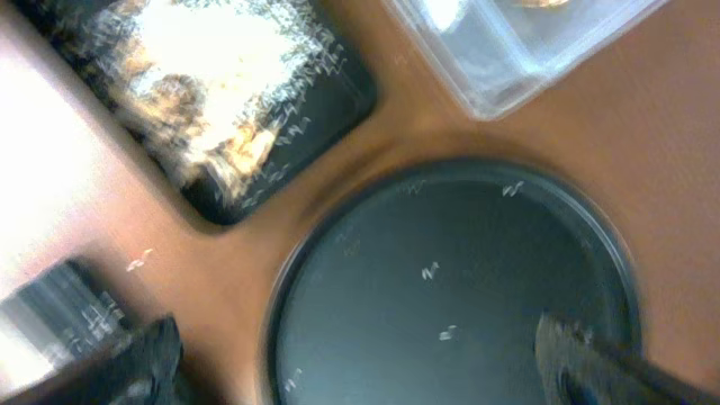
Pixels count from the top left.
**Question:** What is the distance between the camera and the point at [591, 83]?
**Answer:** 35.6 centimeters

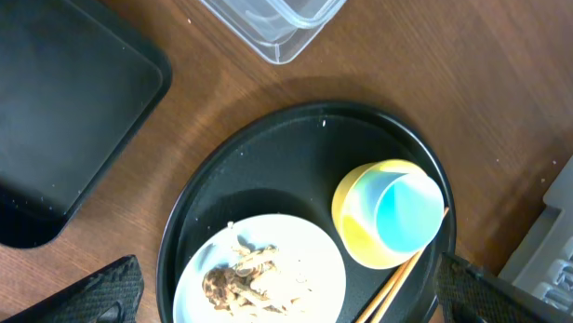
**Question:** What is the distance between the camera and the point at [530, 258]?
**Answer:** 43.0 centimeters

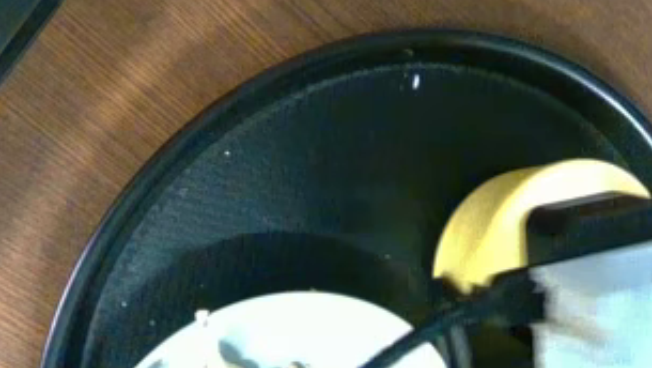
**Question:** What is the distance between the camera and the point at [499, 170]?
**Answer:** 35.2 centimeters

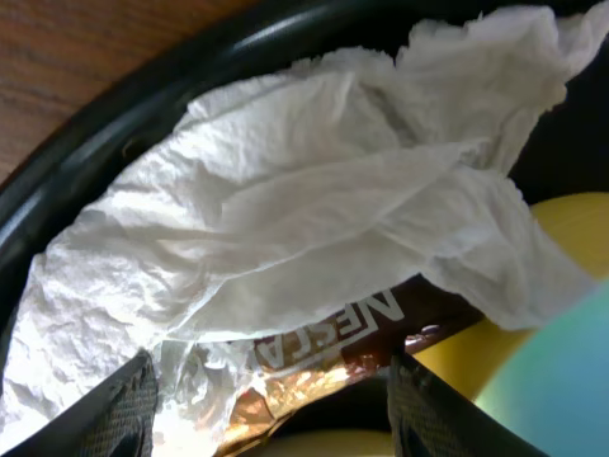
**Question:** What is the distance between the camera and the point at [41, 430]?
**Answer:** 5.8 centimeters

